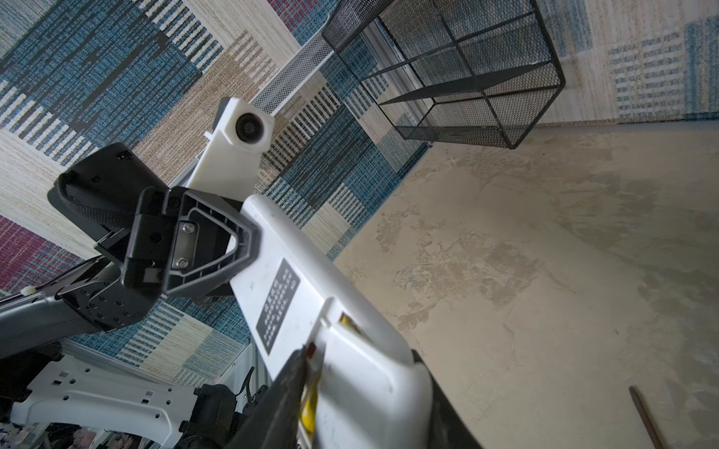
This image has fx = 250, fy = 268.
What's the camera depth reading for the point at (234, 63)?
Answer: That's 576 mm.
What's the camera depth reading for the point at (534, 394)?
Answer: That's 256 mm.
What's the camera depth reading for the point at (454, 226)?
Answer: That's 472 mm.
What's the camera depth reading for the point at (175, 421)?
Answer: That's 376 mm.
